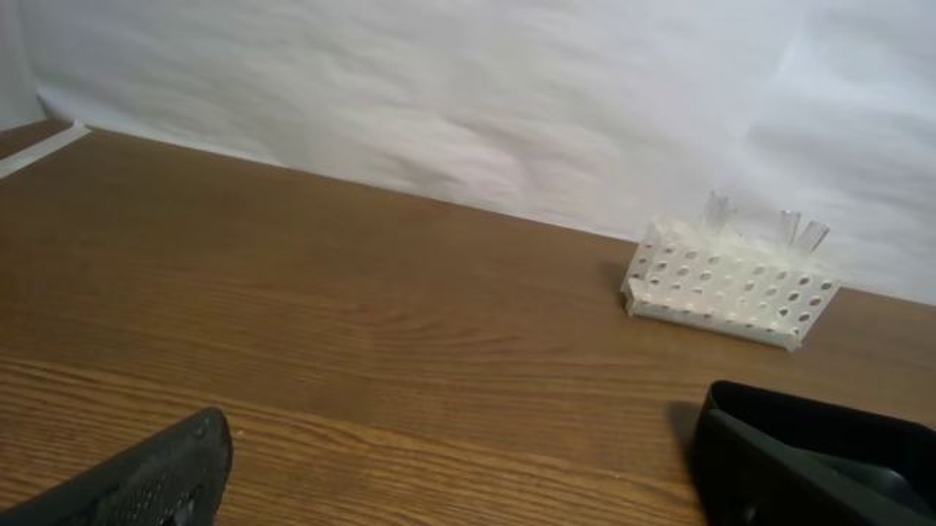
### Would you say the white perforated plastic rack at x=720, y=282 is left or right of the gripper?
Right.

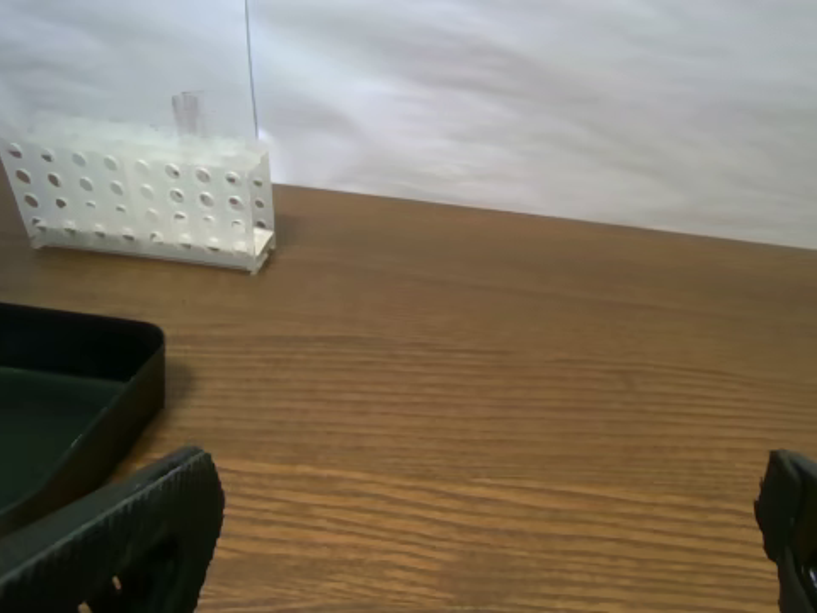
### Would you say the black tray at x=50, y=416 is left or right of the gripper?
Left.

